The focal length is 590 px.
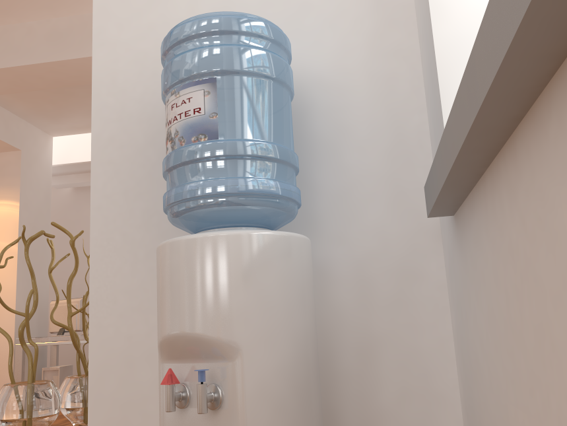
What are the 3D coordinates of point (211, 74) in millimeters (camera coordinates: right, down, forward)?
(-184, -352, 1491)

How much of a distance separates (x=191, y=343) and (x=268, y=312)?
0.19 meters

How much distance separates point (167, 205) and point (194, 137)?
0.62ft

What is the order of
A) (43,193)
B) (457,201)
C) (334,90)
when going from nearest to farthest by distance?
(457,201)
(334,90)
(43,193)

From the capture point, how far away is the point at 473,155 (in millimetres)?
948

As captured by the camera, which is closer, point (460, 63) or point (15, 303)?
point (460, 63)

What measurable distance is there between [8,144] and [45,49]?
2337 mm

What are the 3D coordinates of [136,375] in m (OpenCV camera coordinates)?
(-0.45, 0.50, 1.82)

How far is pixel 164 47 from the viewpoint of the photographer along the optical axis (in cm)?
160

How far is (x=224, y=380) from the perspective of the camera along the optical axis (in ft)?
4.40

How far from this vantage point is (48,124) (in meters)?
7.40

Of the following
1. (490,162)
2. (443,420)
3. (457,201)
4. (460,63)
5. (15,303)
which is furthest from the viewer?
(15,303)

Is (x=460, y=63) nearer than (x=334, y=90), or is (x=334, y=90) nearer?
(x=460, y=63)

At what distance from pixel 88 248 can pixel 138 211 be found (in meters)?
7.32

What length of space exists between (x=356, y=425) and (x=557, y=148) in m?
1.24

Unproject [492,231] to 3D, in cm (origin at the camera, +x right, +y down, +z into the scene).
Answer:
(37, 3, 104)

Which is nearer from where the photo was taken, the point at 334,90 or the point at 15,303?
the point at 334,90

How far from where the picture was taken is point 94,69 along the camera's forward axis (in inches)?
80.4

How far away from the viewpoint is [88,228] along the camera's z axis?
8.85m

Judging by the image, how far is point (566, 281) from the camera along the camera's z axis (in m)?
0.67

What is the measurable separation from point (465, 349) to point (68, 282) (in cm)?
142

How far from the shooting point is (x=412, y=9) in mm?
1906

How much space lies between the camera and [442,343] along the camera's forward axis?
1.70 meters
